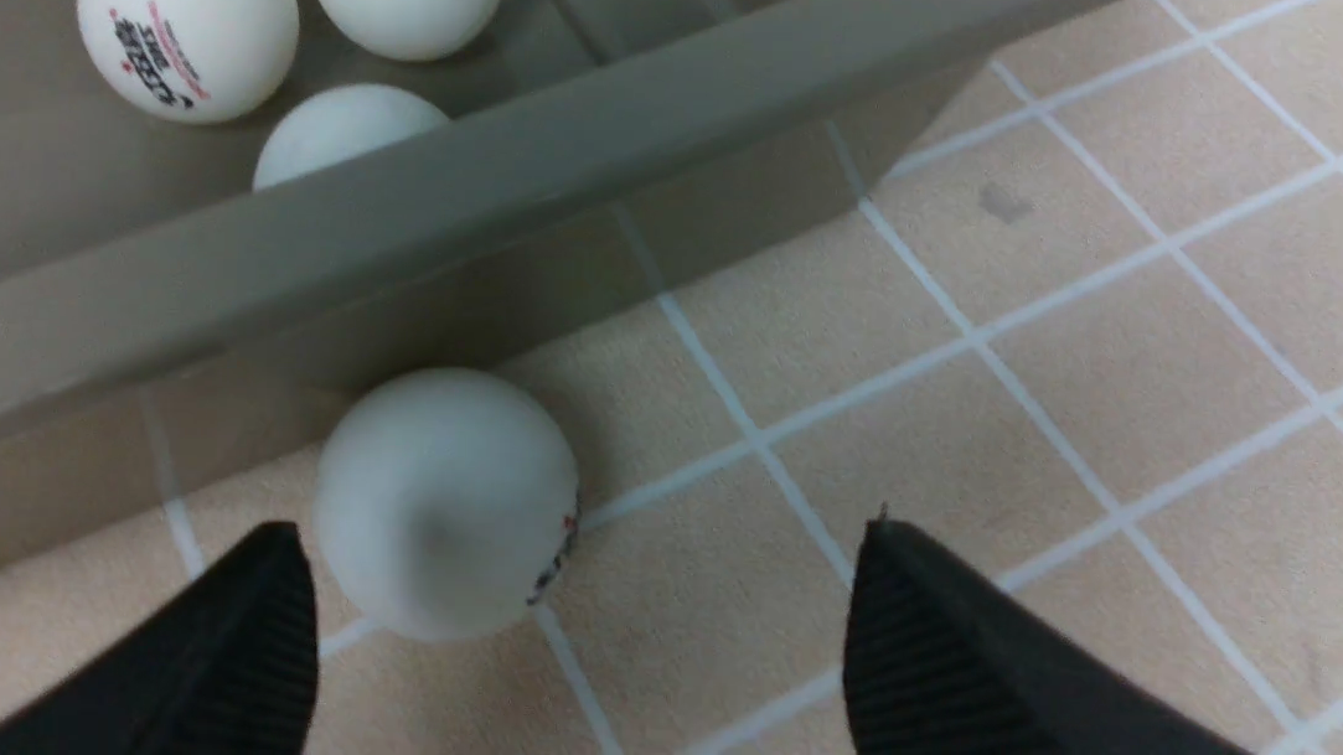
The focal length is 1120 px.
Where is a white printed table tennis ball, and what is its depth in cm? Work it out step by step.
Position in the image: (187, 13)
Endpoints: (77, 12), (298, 12)
Apparent size = 298 - 77 = 221 px
Actual size ~ 3.9 cm
Distance = focal length * actual size / apparent size = 1120 * 3.9 / 221 = 19.8 cm
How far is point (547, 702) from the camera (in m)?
0.175
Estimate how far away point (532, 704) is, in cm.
17.5
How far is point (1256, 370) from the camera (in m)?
0.214
